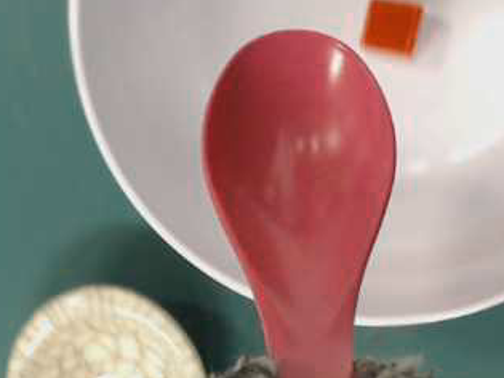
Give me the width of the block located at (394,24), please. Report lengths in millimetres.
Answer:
That'd be about 15 millimetres.
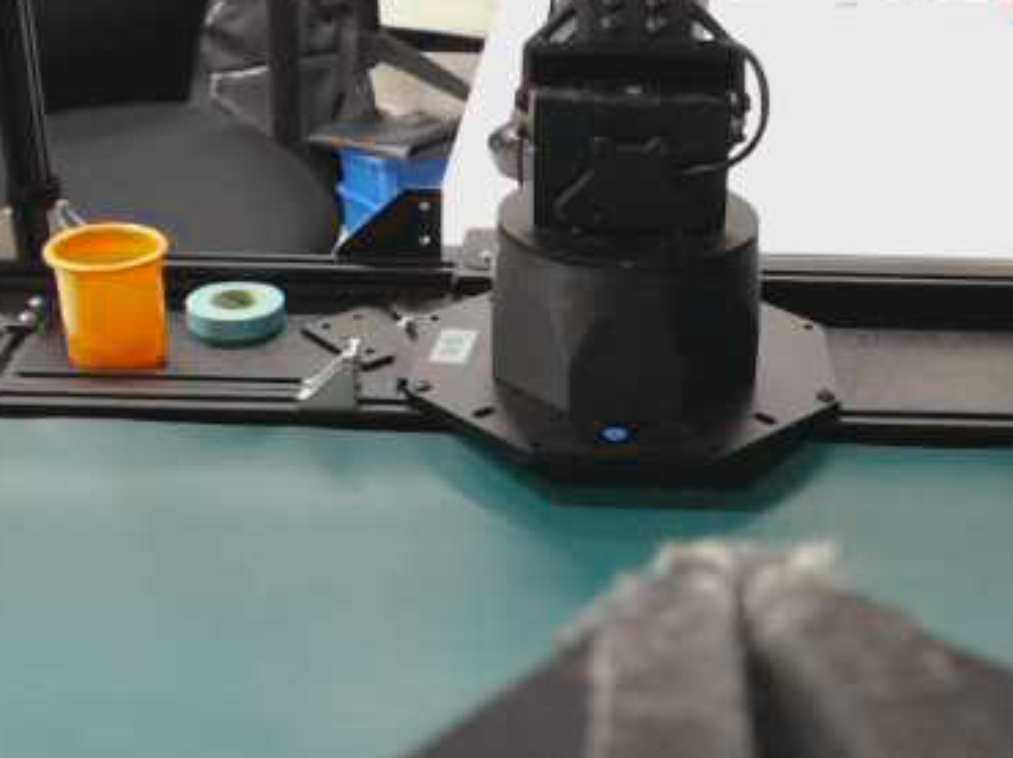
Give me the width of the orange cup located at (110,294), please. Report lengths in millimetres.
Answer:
That'd be about 48 millimetres.
